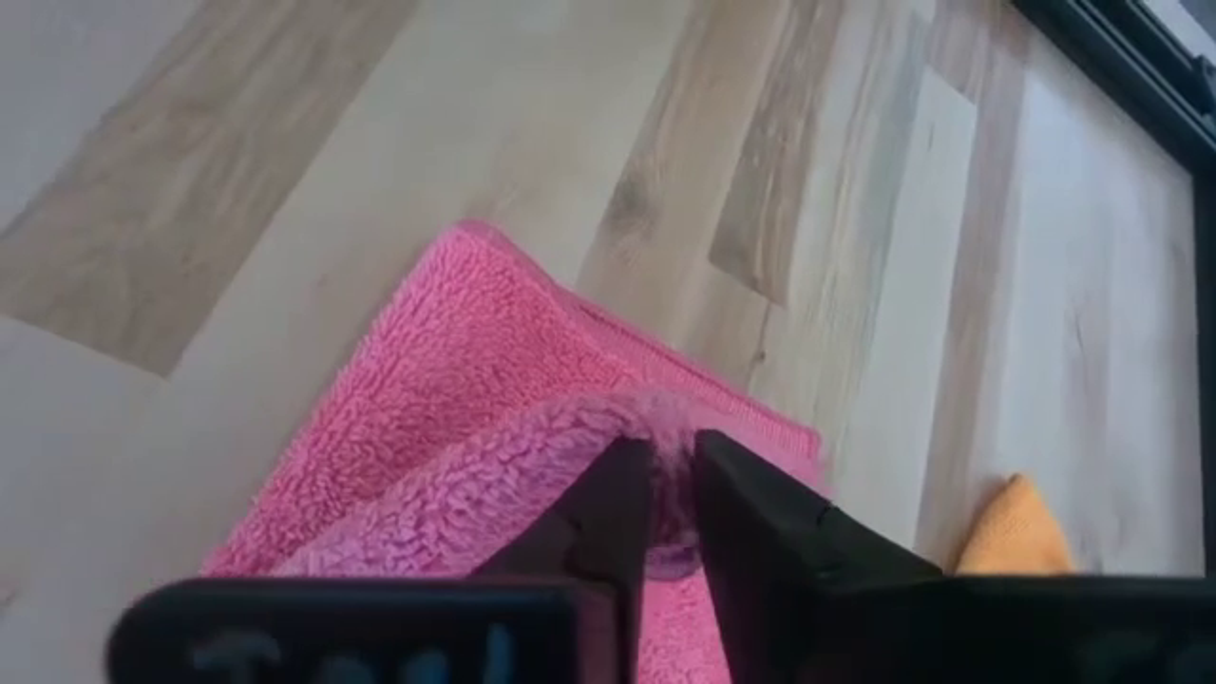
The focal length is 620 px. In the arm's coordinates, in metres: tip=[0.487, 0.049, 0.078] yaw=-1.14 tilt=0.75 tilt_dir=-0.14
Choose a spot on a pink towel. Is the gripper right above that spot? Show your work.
Pink towel: pixel (496, 380)
Going straight down, the gripper lands at: (513, 472)
Error right in the image ~ -0.010 m
Error up in the image ~ 0.026 m
Image right, in the arm's axes = (cos(yaw), sin(yaw)) = (cos(-1.14), sin(-1.14)) = (0.418, -0.909)
Image up, in the arm's axes = (-sin(yaw), cos(yaw)) = (0.909, 0.418)
Move = error right * image right + error up * image up = -0.010 * (0.418, -0.909) + 0.026 * (0.909, 0.418) = (0.019, 0.020) m
Target = tip + move = (0.487, 0.049) + (0.019, 0.020) = (0.506, 0.069) m
Length of the move = sqrt(0.019**2 + 0.020**2) = 0.028 m
Lined up (within 0.02 m)? 0.028 >= 0.02, so no
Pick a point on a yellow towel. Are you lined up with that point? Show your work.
Yellow towel: pixel (1015, 544)
Going straight down, the gripper lands at: (513, 472)
Error right in the image ~ 0.221 m
Error up in the image ~ -0.026 m
Image right, in the arm's axes = (cos(yaw), sin(yaw)) = (cos(-1.14), sin(-1.14)) = (0.418, -0.909)
Image up, in the arm's axes = (-sin(yaw), cos(yaw)) = (0.909, 0.418)
Move = error right * image right + error up * image up = 0.221 * (0.418, -0.909) + (-0.026) * (0.909, 0.418) = (0.069, -0.212) m
Target = tip + move = (0.487, 0.049) + (0.069, -0.212) = (0.556, -0.163) m
Length of the move = sqrt(0.069**2 + (-0.212)**2) = 0.223 m
Lined up (within 0.02 m)? 0.223 >= 0.02, so no
